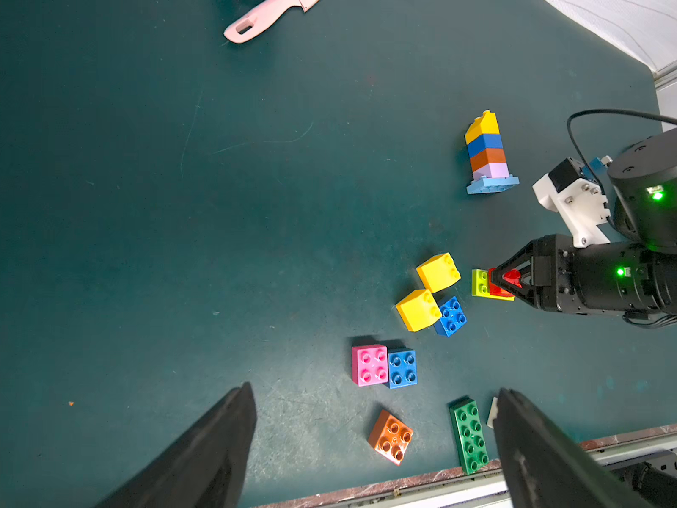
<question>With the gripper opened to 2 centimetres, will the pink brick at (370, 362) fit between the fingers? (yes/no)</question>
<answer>No</answer>
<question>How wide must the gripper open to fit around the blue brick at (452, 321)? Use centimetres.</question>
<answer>Something like 3.6 centimetres.</answer>
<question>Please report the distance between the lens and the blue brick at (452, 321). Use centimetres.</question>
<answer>31.4 centimetres or so.</answer>
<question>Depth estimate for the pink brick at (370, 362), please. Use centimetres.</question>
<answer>Estimated at 27.6 centimetres.</answer>
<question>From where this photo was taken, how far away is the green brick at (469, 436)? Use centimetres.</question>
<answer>About 31.3 centimetres.</answer>
